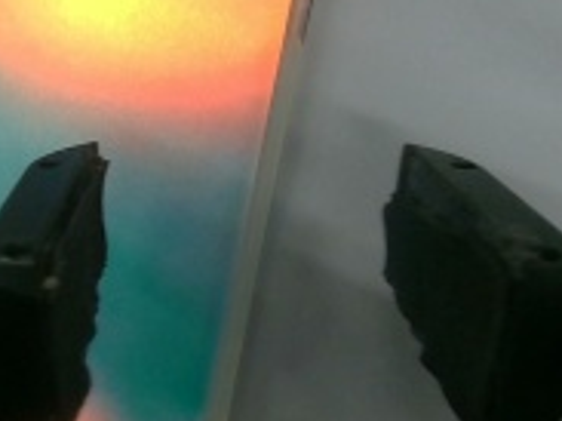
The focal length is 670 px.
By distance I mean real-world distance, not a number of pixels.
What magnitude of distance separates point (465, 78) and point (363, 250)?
0.133ft

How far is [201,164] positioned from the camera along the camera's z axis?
0.423ft

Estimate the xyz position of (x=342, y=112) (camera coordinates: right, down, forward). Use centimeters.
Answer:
(1.2, -2.0, 13.4)

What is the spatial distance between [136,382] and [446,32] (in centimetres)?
9.2

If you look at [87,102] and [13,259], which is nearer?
[13,259]

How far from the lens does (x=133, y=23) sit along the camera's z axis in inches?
5.17

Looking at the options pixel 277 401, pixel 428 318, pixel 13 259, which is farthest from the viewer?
pixel 277 401

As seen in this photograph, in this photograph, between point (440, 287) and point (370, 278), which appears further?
point (370, 278)

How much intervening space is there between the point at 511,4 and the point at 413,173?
0.217ft

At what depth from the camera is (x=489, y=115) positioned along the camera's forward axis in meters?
0.138

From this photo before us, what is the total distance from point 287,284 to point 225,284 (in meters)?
0.011

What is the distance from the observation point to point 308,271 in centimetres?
12.9

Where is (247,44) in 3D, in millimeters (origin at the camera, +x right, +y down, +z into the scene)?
(-7, -34, 134)

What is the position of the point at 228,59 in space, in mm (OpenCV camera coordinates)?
(-11, -30, 133)

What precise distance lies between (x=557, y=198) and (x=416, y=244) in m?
0.058

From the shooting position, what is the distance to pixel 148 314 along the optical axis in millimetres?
124

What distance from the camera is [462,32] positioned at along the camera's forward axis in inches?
5.51

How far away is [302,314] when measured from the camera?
0.127 metres

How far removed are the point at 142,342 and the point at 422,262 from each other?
5.7 cm

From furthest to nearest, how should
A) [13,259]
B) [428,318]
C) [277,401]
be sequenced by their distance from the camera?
[277,401], [428,318], [13,259]

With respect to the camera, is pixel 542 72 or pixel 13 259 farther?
pixel 542 72

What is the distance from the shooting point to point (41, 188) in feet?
0.265

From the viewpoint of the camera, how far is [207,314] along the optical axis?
0.125 m
